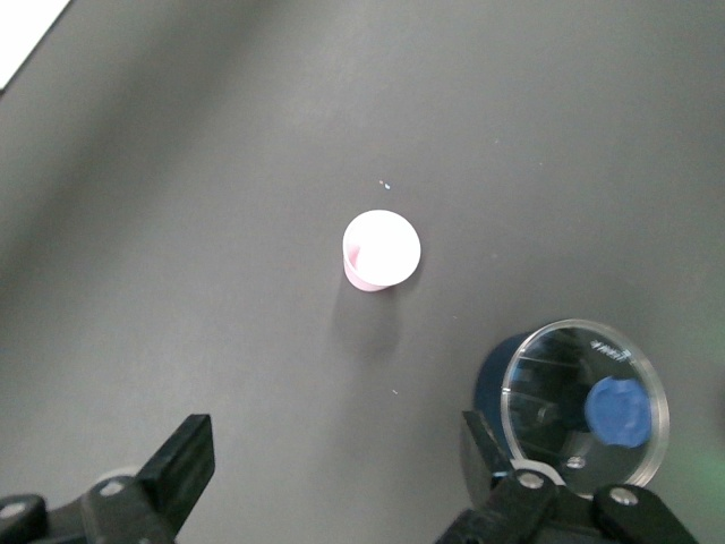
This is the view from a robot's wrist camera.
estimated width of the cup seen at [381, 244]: 75 mm
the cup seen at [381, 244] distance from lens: 446 mm
